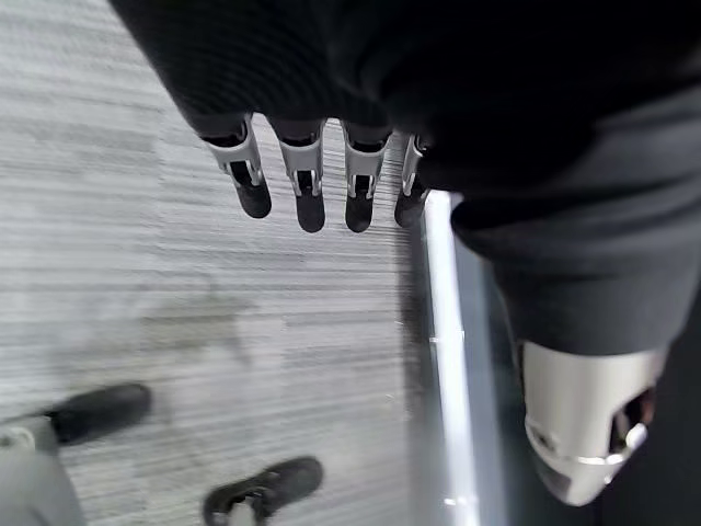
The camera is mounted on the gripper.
Which sits further from the lens, the spot at column 47, row 84 or the spot at column 307, row 127? Return JSON. Answer: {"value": "spot at column 47, row 84"}
How far is the spot at column 244, row 110 from where the picture was taken, in m? Return JSON. Answer: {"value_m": 0.081}
How far is the spot at column 125, row 241 from me, looking through this camera, in m? Return JSON. Answer: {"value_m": 0.510}
